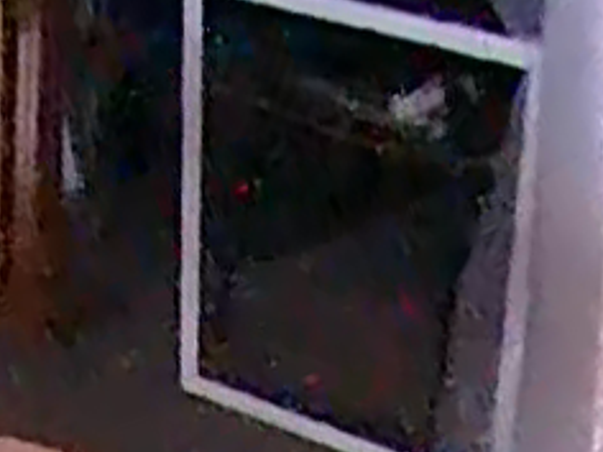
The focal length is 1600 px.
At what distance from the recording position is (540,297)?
1.87 metres

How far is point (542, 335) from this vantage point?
1.90 meters

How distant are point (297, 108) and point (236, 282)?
231mm

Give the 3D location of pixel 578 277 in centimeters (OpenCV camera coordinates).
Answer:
(33.2, 6.2, 190.5)

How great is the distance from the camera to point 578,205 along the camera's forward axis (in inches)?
72.64

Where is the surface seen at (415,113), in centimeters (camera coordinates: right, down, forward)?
(14.5, -14.4, 204.2)

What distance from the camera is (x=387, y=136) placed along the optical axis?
2.10 metres

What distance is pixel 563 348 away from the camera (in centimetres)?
193.9

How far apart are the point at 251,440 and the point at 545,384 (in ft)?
1.27

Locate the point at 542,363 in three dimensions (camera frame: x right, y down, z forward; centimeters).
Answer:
(29.1, 16.6, 191.9)

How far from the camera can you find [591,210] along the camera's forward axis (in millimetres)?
1862

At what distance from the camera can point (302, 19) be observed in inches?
81.03

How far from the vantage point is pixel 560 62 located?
1.79m

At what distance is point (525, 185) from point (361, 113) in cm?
35.5

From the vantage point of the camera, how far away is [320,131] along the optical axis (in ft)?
6.65
